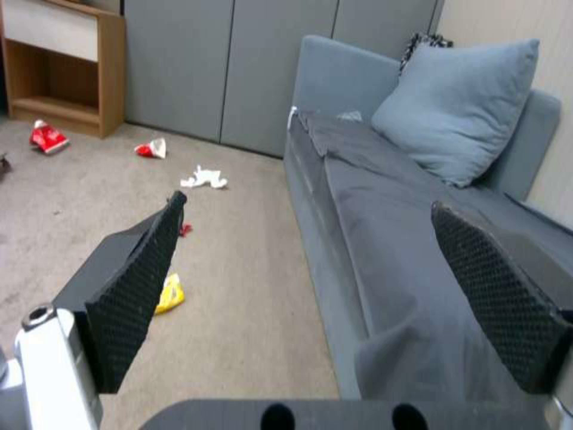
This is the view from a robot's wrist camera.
the spot at pixel (99, 161) depth estimate (feet): 4.0
the spot at pixel (308, 278) depth (feet): 3.0
extra camera distance the spot at pixel (187, 165) compared to the spot at pixel (222, 235) (feet): 1.3
line length the spot at pixel (308, 278) to the spot at pixel (222, 235) (feet): 1.0
